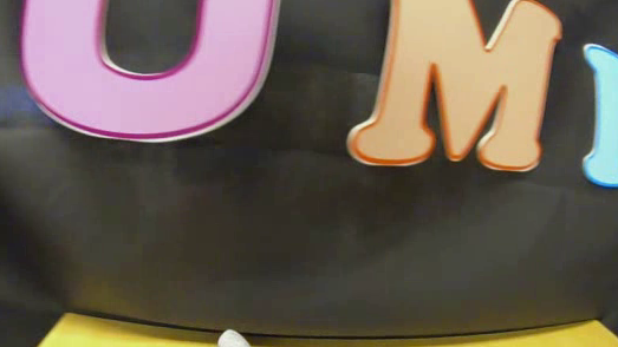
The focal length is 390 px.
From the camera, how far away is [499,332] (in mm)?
565

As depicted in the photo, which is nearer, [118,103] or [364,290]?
[118,103]

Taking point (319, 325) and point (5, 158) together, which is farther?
point (319, 325)

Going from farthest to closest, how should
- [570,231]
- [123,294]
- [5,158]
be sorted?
[570,231] → [123,294] → [5,158]

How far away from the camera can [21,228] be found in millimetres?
356

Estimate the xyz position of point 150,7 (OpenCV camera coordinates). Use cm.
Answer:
(-15.1, -19.8, 32.8)

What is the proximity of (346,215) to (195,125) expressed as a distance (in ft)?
0.670

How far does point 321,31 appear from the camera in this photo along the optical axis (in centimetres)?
37.3

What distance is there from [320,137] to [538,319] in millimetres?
560

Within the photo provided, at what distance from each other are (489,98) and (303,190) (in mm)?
273

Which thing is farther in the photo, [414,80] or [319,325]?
[319,325]

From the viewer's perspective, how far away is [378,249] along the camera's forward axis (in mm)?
458

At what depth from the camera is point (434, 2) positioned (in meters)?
0.388

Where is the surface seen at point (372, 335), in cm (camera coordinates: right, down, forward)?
(10.3, 27.0, 51.2)

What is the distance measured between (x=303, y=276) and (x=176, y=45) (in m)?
0.336

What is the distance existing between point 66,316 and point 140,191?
308 millimetres

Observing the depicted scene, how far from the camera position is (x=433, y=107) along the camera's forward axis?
1.373 feet

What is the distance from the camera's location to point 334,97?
0.393 meters

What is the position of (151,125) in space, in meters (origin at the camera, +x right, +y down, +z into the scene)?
(-0.155, -0.058, 0.352)

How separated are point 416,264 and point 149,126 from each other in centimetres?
37.9

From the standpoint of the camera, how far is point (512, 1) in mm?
402

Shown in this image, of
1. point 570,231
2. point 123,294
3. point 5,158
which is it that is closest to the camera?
point 5,158

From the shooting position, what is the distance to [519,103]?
1.471ft
